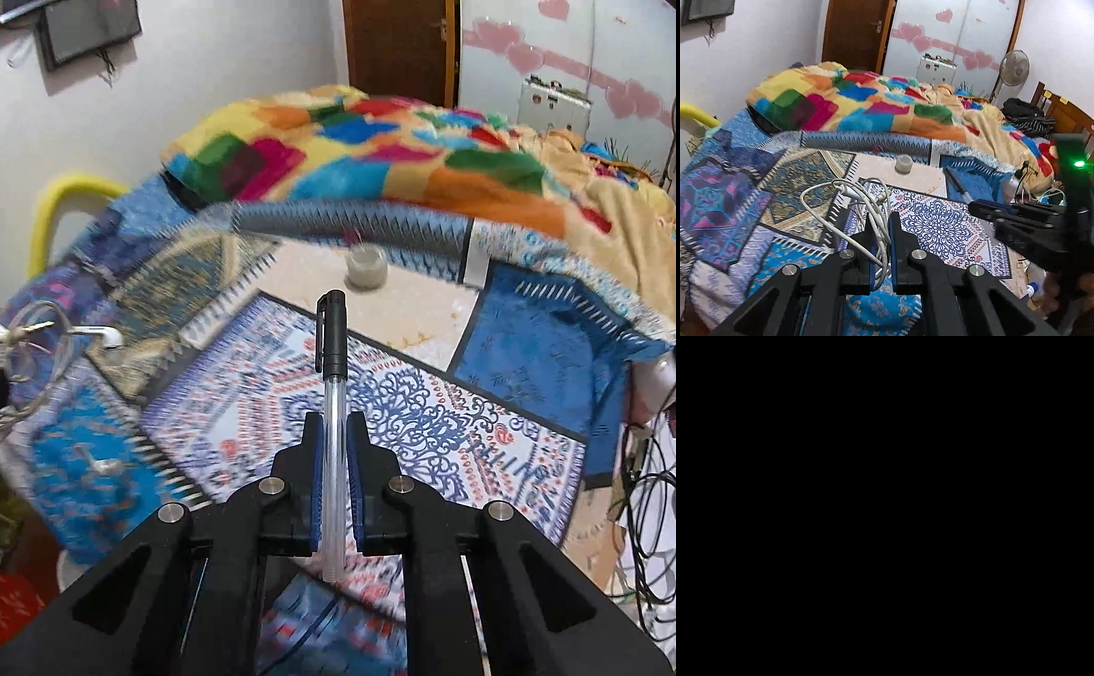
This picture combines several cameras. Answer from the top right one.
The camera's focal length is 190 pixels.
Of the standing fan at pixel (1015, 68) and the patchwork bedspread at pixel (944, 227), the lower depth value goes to the patchwork bedspread.
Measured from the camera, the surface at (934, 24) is 59.5 inches away.
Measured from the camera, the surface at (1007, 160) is 21.9 inches away.
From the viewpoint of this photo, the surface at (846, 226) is 11.2 inches away.
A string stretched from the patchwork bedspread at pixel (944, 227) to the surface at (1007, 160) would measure 16.7 inches.
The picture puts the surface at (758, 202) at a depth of 11.2 inches.
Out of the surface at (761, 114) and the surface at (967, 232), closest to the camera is the surface at (967, 232).
